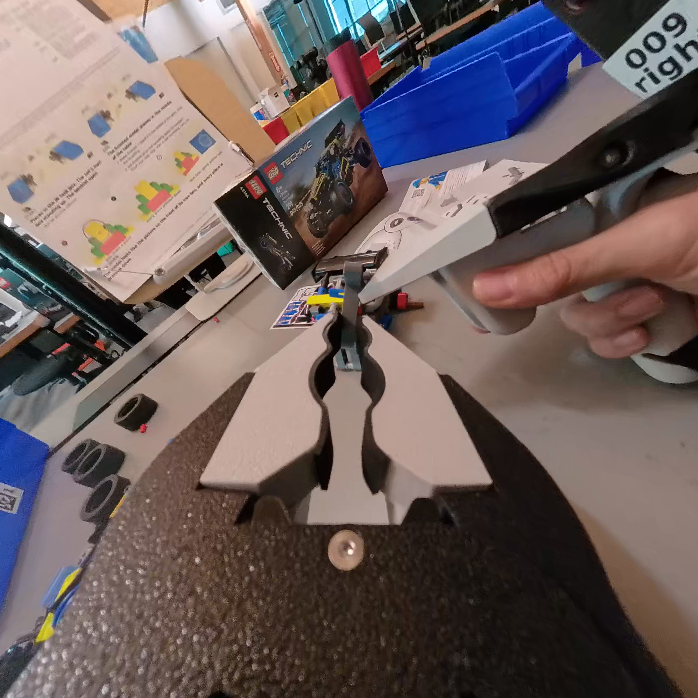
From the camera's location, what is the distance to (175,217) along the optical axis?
0.424 m

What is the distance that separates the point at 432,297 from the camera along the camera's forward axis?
0.273 m

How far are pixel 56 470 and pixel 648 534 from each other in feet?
1.939

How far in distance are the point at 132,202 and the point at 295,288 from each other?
25.6 cm

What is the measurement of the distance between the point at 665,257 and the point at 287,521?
5.48 inches

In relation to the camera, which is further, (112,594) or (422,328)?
(422,328)

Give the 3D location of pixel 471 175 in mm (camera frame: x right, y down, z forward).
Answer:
(162, -229, 387)

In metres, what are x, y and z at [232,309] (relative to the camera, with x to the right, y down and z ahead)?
(-0.192, -0.066, 0.483)

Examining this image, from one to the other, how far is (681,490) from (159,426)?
42.9 centimetres

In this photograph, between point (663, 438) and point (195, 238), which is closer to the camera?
point (663, 438)

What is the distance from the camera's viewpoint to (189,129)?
43.0cm

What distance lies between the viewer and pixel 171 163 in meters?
0.424

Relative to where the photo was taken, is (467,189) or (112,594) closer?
(112,594)

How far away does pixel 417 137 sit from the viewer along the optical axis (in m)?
0.507

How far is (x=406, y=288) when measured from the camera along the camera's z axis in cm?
30.1

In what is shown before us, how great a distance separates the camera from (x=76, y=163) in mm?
391

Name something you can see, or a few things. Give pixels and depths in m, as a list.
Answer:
- Lego box (302, 189): 0.400 m
- instruction booklet (453, 185): 0.396 m

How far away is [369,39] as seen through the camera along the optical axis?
4.483m
